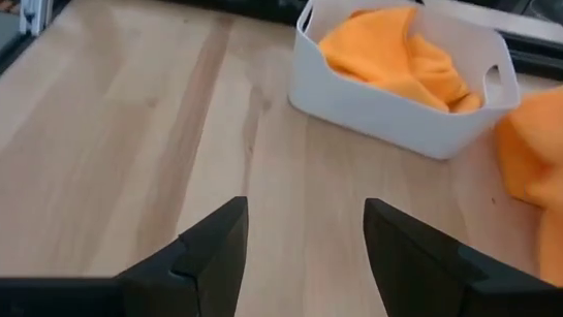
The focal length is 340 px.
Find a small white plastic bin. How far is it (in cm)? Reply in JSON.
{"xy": [339, 99], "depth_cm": 30.4}
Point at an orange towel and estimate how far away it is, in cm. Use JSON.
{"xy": [394, 61], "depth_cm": 32.0}
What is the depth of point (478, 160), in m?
0.333
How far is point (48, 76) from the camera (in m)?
0.302
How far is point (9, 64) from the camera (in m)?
0.303
